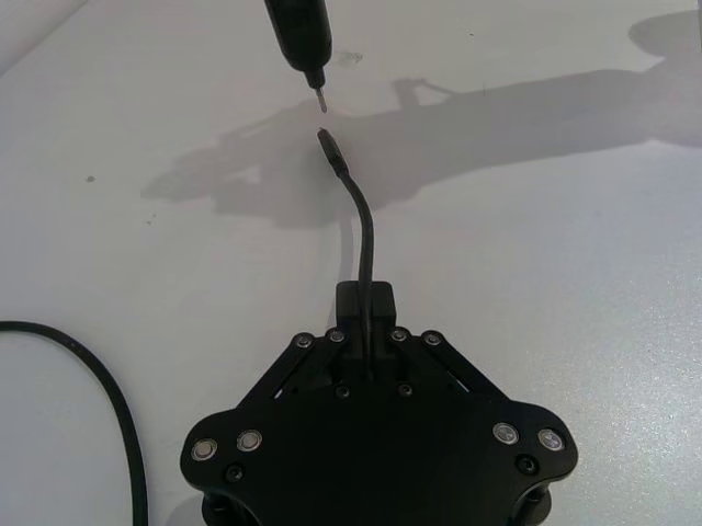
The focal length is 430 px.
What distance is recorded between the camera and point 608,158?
0.683 ft

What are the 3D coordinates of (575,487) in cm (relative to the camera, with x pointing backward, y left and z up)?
(-13.7, -7.1, -7.0)

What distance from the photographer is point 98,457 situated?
0.556ft

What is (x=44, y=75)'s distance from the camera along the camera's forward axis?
1.173 feet

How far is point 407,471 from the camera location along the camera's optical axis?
9.1 cm

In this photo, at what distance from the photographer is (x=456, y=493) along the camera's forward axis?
8.7 centimetres

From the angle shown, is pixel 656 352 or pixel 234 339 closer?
pixel 656 352

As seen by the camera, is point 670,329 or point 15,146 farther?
point 15,146

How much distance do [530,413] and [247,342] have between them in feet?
0.394

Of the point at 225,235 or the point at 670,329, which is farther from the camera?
the point at 225,235

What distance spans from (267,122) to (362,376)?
189 millimetres

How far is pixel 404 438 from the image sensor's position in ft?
0.324

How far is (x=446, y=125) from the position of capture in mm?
240

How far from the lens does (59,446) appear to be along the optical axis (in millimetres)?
175

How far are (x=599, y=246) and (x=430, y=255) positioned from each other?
0.234 feet

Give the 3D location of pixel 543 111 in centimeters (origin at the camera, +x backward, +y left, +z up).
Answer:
(-23.3, -10.4, 8.5)

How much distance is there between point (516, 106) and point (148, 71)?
272 millimetres
